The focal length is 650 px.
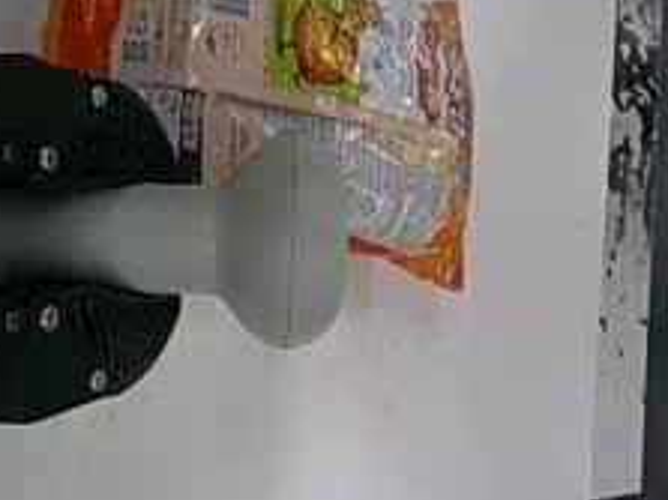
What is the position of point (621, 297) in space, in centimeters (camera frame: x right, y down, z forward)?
(83.9, 14.0, 184.1)

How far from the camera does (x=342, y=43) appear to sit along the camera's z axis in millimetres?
297

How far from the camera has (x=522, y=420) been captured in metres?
0.466

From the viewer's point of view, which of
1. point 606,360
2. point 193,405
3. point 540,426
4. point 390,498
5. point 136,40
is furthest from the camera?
point 606,360

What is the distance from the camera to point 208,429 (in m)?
0.332

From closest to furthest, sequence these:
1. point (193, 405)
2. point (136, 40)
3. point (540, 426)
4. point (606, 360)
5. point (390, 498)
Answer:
point (136, 40) → point (193, 405) → point (390, 498) → point (540, 426) → point (606, 360)

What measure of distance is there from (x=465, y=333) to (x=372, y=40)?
0.214m

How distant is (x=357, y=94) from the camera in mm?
301

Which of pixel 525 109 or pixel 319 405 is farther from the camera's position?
pixel 525 109

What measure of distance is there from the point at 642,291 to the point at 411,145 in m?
1.830

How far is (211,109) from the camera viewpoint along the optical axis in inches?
10.43

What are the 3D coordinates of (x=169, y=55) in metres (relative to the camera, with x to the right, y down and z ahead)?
(-0.065, -0.078, 0.262)

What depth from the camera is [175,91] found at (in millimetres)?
261

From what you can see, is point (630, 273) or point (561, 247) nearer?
point (561, 247)

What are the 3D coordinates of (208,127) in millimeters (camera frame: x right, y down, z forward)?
(-50, -50, 265)

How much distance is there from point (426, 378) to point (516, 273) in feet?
0.364

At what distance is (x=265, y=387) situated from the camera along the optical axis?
13.78 inches

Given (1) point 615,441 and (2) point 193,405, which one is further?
(1) point 615,441

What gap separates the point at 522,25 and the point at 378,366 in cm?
28.1

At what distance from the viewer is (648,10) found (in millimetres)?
1972

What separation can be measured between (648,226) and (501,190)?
5.599ft

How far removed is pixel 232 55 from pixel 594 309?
37.8 cm

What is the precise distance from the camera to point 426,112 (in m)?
0.327
